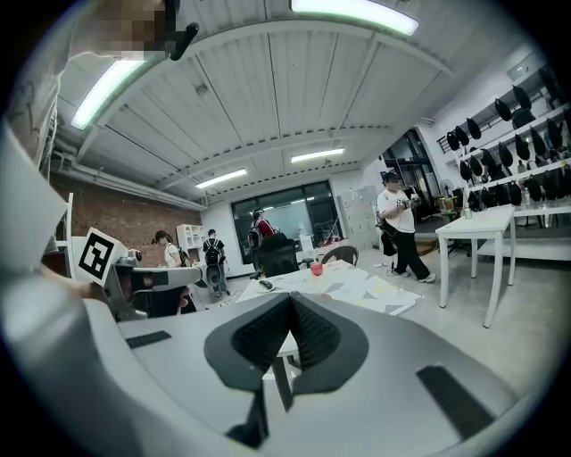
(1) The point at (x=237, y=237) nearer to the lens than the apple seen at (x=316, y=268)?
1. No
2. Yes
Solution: 1
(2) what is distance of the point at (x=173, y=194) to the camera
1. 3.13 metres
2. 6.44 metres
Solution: 1
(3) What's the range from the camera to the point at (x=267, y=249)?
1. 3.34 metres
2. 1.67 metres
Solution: 2
